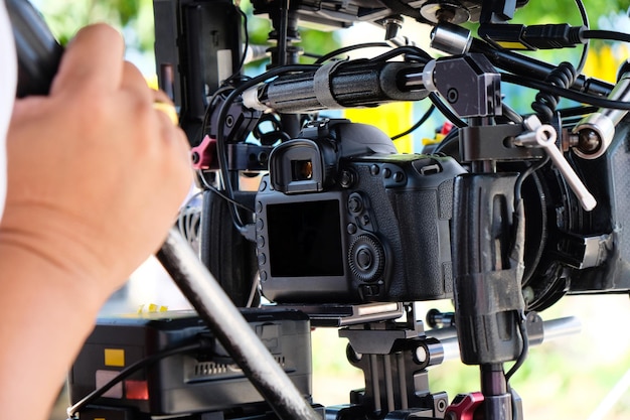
length estimate for the camera rubber grip at pixel 486,268:
12 cm
the camera rubber grip at pixel 486,268 width across:
4 cm
sensor-to-coiled wire distance:
102 cm
viewer distance to the dslr camera:
104 cm
estimated width of the dslr camera:
13 cm
